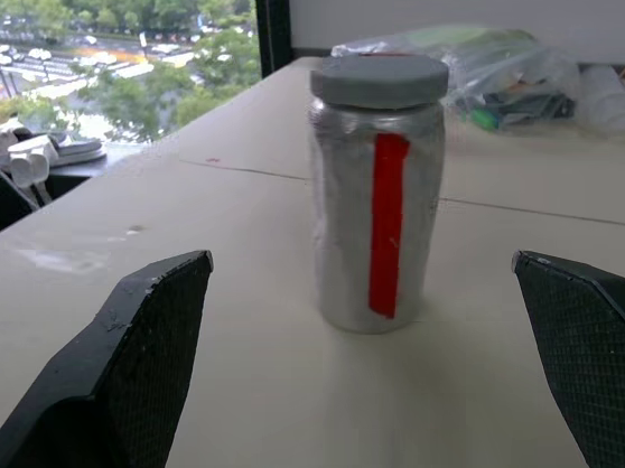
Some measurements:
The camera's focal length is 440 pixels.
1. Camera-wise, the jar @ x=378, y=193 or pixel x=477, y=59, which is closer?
the jar @ x=378, y=193
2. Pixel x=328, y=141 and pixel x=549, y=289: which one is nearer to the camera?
pixel x=549, y=289
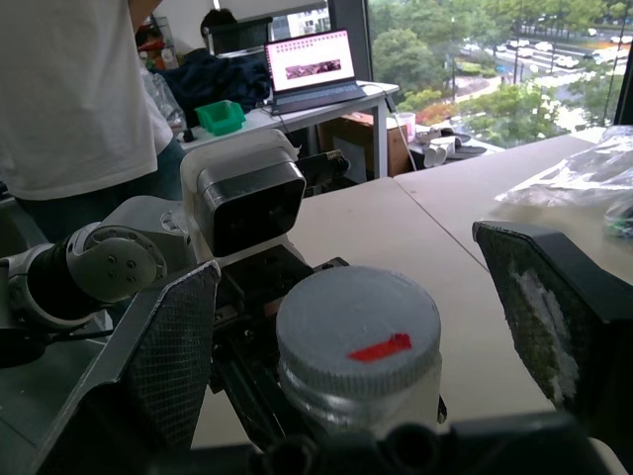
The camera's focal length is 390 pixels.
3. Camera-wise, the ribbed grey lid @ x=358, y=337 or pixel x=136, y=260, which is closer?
the ribbed grey lid @ x=358, y=337
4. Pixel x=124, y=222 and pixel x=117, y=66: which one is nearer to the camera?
pixel x=124, y=222
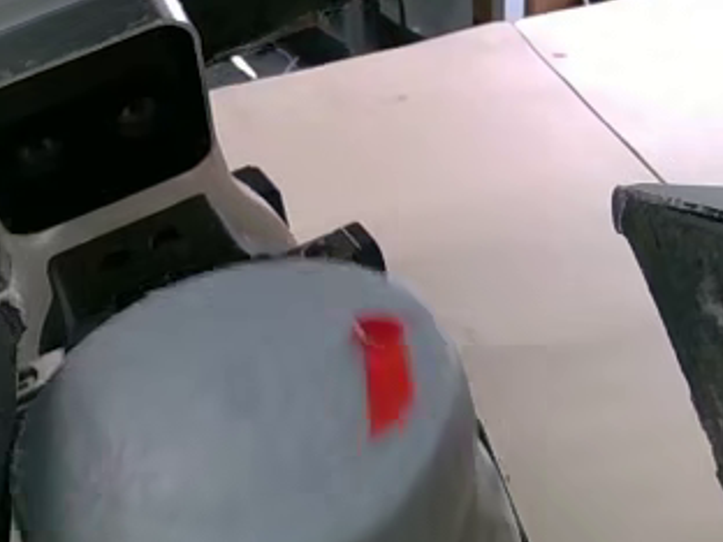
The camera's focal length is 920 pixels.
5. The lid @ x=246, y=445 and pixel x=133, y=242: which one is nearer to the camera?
the lid @ x=246, y=445
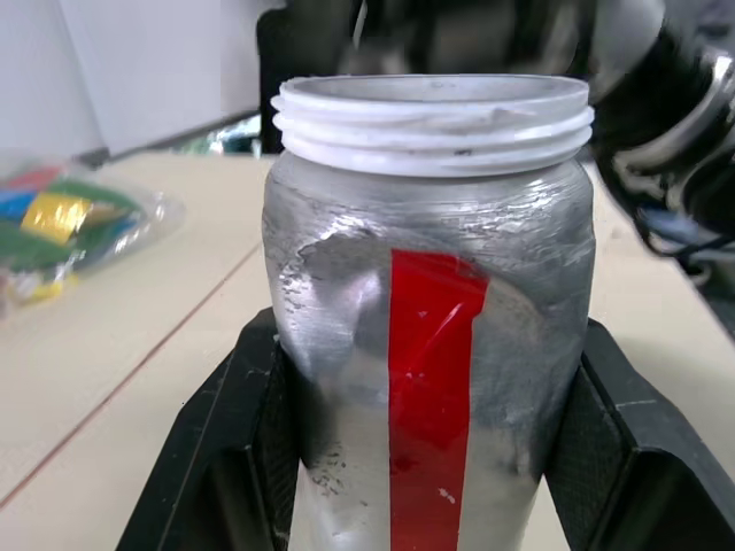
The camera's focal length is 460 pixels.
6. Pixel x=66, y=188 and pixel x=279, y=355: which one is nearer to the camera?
pixel x=279, y=355
